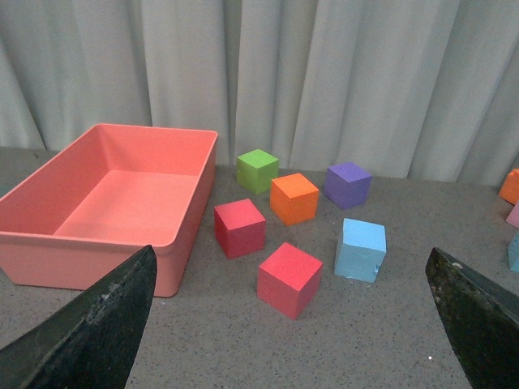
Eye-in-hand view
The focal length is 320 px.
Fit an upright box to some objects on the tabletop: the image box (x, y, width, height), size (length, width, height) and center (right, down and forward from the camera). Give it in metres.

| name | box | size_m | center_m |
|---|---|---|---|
| pink cube | [257, 243, 66, 77] | [0.064, 0.061, 0.056] | [0.039, 0.115, 0.415] |

